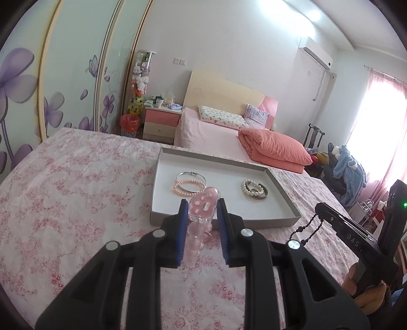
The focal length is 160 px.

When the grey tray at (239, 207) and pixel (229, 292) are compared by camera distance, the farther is the grey tray at (239, 207).
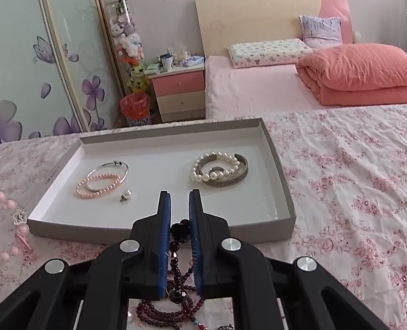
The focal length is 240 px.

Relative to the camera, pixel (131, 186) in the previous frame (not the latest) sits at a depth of 28.7 cm.
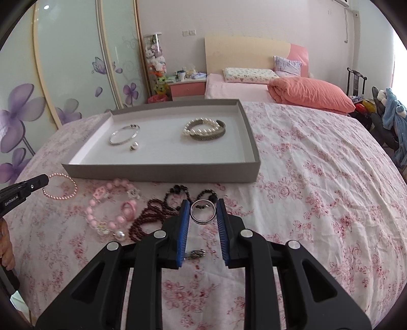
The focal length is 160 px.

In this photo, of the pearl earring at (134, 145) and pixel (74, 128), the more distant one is pixel (74, 128).
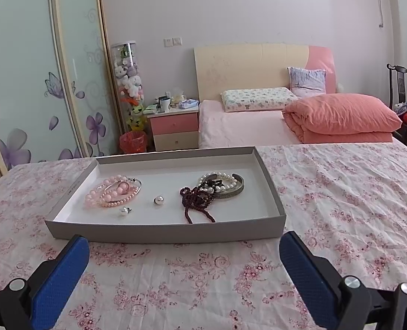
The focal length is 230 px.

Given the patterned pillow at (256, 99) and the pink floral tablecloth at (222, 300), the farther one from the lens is the patterned pillow.
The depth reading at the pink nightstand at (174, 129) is 207.5 cm.
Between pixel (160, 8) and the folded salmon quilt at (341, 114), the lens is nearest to the folded salmon quilt at (341, 114).
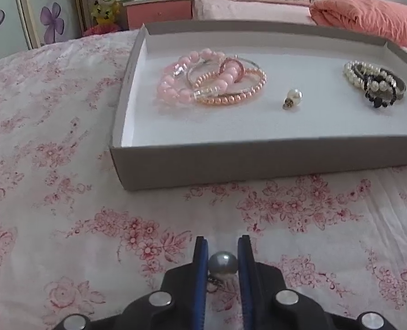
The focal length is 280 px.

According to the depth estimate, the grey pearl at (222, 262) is 12.1 cm from the camera.
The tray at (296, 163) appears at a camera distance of 15.7 cm.
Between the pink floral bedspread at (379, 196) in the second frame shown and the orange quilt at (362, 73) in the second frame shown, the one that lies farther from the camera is the orange quilt.
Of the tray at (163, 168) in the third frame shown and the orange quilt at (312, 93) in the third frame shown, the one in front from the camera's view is the tray.
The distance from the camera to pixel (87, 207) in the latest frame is 15.6 cm.
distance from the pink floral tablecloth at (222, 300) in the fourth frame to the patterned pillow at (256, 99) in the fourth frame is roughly 181.6 cm
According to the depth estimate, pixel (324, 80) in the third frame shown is 169.0 cm from the camera.
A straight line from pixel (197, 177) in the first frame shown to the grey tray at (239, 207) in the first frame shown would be 12.1 cm long.
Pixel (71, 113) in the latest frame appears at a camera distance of 22.2 cm.
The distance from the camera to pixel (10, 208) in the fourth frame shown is 34.8 cm.
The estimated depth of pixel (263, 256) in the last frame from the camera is 13.5 cm.
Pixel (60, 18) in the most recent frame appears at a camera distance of 150.2 cm.
